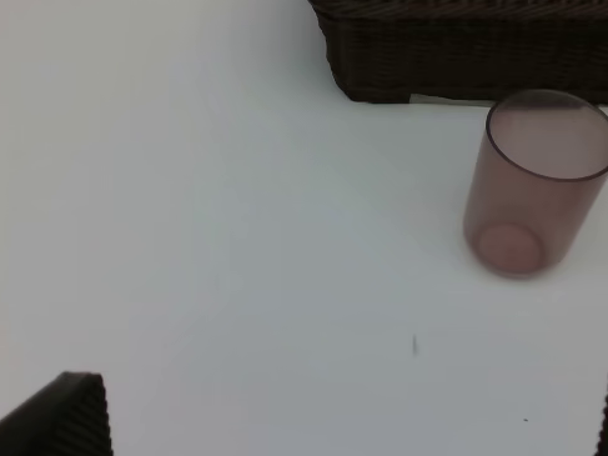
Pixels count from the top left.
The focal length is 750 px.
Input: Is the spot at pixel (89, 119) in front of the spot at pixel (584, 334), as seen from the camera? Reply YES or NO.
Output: NO
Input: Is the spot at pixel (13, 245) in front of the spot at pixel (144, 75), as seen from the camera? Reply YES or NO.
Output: YES
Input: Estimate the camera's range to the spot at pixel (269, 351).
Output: roughly 410 millimeters
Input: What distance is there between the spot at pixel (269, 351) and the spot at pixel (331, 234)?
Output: roughly 88 millimeters
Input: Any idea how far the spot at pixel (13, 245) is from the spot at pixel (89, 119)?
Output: roughly 110 millimeters
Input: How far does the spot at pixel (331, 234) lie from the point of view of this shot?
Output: roughly 461 millimeters
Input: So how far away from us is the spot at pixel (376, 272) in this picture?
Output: roughly 444 millimeters
